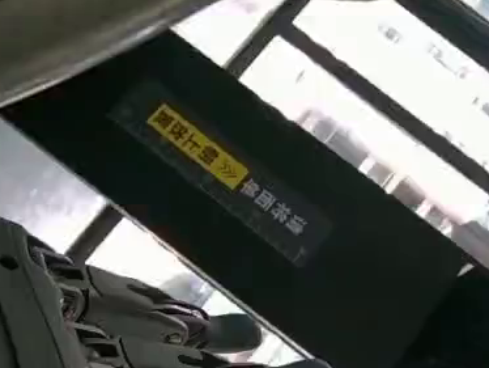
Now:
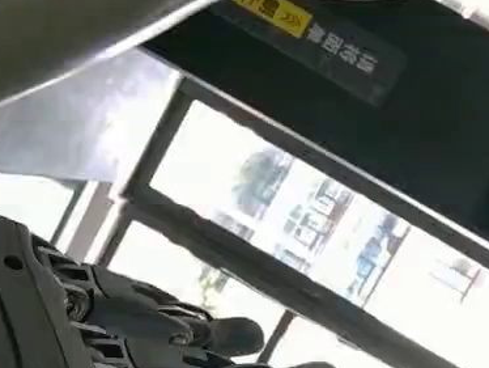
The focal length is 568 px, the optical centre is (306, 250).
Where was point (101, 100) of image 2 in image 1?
[24, 210]
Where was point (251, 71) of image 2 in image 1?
[181, 210]
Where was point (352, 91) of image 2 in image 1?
[278, 248]
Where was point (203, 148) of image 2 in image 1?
[126, 268]
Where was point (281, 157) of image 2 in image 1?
[204, 288]
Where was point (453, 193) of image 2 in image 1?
[363, 357]
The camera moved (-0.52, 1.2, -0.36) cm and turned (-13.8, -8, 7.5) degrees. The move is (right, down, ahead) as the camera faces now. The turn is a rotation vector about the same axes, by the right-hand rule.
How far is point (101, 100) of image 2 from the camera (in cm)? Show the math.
Same point in image 1: (24, 210)
Lens distortion: small
Corrected for the turn = (24, 210) rotated by (13.8, 8, -7.5) degrees = (97, 106)
Parallax in y = 106 - 100 = 6 px, too small to triangulate
Estimated depth ~ 76.7 cm
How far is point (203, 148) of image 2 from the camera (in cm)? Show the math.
Same point in image 1: (126, 268)
Lens distortion: small
Corrected for the turn = (126, 268) rotated by (13.8, 8, -7.5) degrees = (203, 149)
Parallax in y = 149 - 148 = 1 px, too small to triangulate
Estimated depth ~ 295.0 cm
